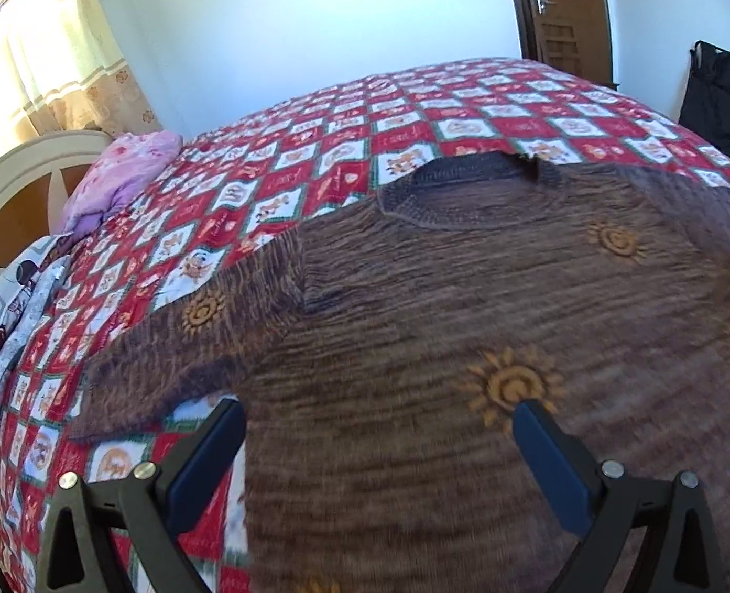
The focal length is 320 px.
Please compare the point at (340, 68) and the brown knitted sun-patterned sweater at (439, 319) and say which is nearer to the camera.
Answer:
brown knitted sun-patterned sweater at (439, 319)
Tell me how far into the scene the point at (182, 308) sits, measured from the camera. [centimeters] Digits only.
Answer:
30.0
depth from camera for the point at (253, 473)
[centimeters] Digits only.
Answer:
16.1
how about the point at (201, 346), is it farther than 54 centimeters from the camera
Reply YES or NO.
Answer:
NO
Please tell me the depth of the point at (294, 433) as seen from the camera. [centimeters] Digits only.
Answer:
17.3
